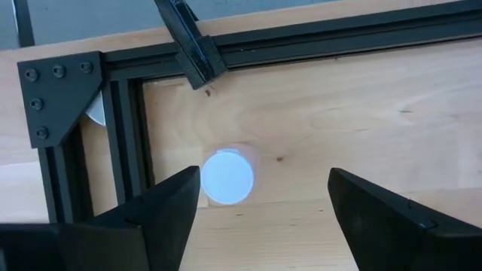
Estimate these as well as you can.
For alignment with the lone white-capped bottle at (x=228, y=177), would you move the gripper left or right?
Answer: left
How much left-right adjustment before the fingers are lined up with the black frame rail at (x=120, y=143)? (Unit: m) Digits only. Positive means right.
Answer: -0.095
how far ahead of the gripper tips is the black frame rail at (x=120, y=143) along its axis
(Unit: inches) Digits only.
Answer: 2.4
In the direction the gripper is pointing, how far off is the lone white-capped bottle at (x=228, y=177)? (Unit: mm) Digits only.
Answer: 6
